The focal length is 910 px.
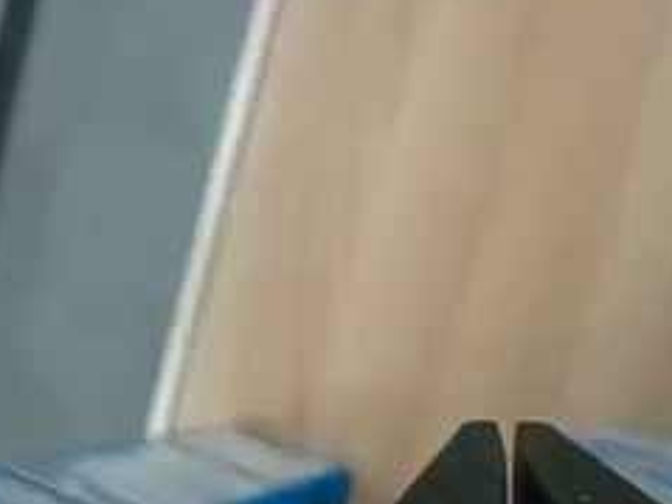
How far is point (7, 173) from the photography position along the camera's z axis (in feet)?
5.014

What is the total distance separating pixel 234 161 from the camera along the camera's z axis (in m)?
0.275

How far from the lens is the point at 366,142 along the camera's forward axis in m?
0.250

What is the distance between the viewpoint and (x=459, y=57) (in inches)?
9.42

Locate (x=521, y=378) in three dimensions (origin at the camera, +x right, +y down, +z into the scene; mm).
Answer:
(47, 32, 225)

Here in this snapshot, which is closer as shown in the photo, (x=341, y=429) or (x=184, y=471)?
(x=184, y=471)

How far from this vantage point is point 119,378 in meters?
1.394

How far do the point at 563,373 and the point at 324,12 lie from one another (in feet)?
0.392

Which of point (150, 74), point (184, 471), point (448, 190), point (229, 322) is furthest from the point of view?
point (150, 74)

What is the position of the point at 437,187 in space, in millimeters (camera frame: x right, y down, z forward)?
(27, -17, 239)

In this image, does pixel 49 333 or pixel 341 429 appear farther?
pixel 49 333

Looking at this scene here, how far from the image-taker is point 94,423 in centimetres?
141.3

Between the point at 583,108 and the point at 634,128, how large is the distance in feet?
0.045

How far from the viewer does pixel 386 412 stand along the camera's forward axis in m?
0.242

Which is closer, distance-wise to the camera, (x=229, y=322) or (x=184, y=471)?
(x=184, y=471)

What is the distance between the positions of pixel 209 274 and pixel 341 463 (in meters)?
0.070

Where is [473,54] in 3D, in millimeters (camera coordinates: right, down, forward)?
(36, -51, 237)

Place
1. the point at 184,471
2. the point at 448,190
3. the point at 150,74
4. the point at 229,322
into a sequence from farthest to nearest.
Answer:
1. the point at 150,74
2. the point at 229,322
3. the point at 448,190
4. the point at 184,471

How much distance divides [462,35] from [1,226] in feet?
4.616

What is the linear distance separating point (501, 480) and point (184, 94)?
1324 millimetres

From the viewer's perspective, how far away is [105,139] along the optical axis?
143.2 centimetres

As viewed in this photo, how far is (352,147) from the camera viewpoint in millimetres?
252
